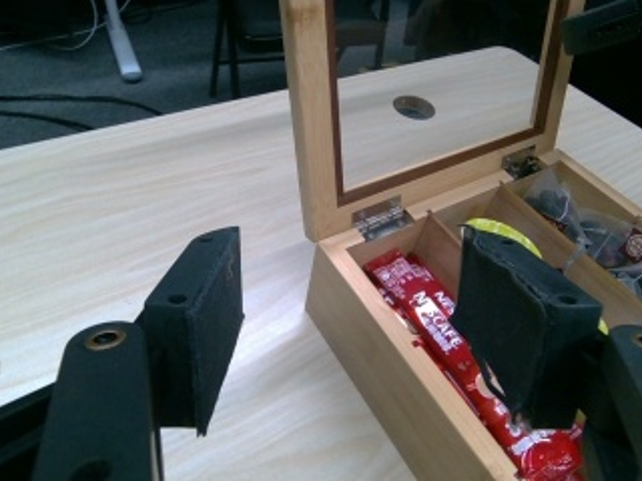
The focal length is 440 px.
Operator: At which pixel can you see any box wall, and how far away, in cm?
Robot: (392, 339), 21.9 cm
